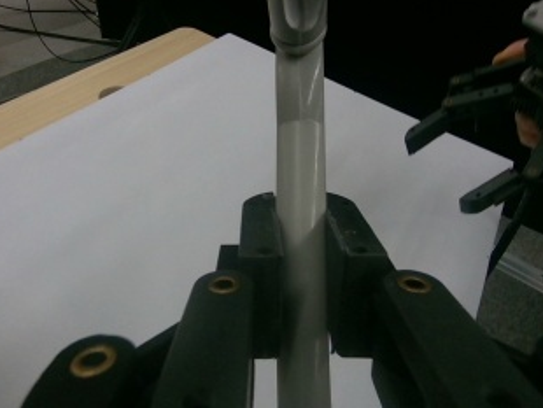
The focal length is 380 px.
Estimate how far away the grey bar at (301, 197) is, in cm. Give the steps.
True size ≈ 1.3 cm
Endpoints: (275, 198), (324, 197)
Size in pixels = √((324 − 275)² + (198 − 197)²) = 49 px
Distance = focal length × true size ÷ size in pixels = 380 × 1.3 ÷ 49 = 10.1 cm
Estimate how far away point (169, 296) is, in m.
0.327
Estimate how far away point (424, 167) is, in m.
0.507
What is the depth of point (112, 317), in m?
0.307
